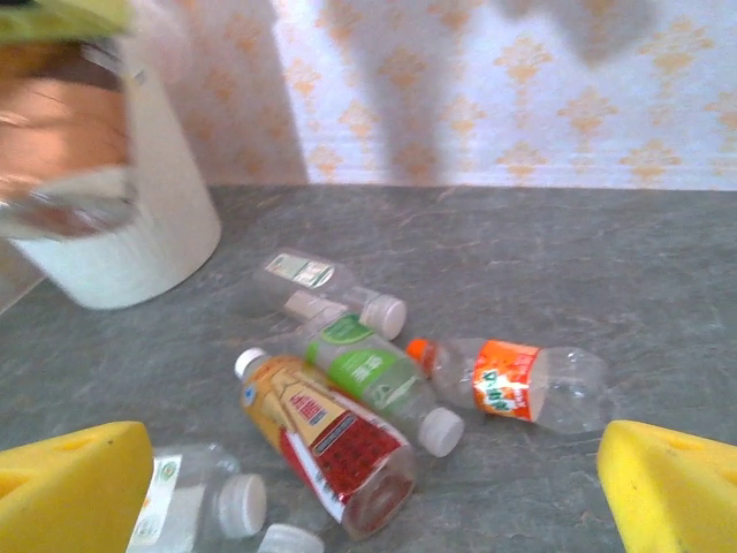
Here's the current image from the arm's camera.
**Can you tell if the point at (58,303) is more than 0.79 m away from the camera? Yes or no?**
No.

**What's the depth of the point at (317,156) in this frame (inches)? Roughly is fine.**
27 in.

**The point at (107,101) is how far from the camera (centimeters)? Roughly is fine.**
17 cm.

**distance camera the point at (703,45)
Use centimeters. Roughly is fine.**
43 cm.

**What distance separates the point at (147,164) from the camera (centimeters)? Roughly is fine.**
50 cm.

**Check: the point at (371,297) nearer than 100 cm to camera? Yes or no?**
Yes.

